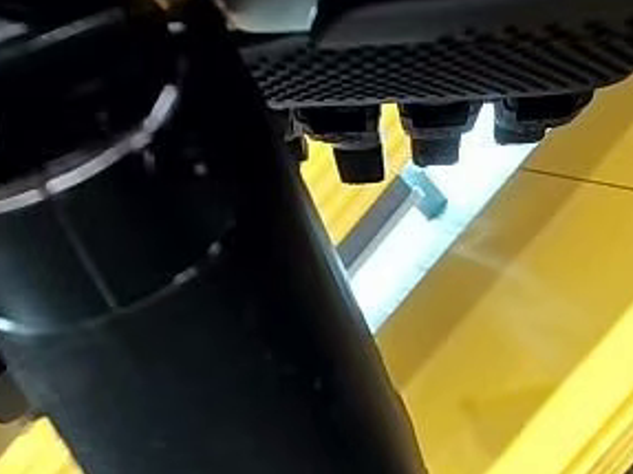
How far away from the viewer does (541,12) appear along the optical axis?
6.3 centimetres

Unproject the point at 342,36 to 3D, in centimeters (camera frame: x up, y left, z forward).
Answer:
(1.9, -0.3, 6.9)

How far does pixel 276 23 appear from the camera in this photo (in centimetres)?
6.8

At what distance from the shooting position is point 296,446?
2.76 inches

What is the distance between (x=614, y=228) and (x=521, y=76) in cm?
72.7

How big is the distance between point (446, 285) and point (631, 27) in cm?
83.6

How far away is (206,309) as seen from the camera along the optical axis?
6.4 centimetres

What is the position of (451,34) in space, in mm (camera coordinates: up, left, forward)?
(19, -13, 67)

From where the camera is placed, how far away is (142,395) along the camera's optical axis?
0.066 meters

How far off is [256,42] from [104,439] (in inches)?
1.71

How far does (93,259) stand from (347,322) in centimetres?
2.7

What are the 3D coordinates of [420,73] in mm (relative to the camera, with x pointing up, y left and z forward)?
(18, -12, 79)

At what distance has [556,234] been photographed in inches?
31.34

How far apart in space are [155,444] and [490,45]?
5.3cm

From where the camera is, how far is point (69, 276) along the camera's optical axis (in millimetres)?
61

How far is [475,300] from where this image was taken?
0.821 meters

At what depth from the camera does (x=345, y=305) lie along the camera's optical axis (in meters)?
0.074
